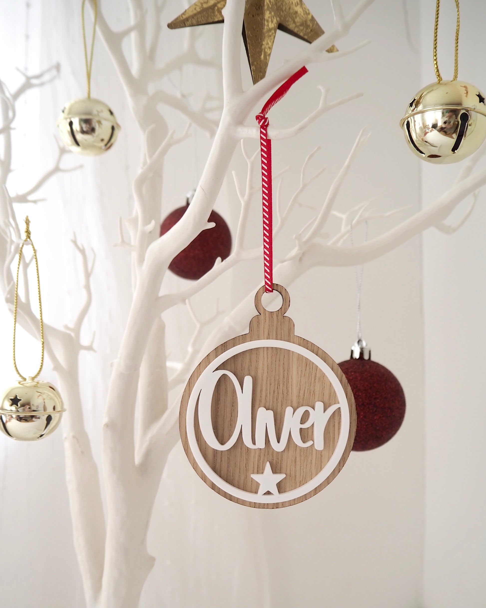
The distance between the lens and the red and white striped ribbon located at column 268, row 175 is 14.2 inches.
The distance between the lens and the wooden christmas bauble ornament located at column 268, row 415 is 14.3 inches.
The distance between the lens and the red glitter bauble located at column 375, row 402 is 19.3 inches.
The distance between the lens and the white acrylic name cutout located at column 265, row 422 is 14.3 inches.
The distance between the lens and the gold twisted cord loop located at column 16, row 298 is 18.9 inches.
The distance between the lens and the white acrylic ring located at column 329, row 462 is 14.4 inches.
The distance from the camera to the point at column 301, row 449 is 14.5 inches.
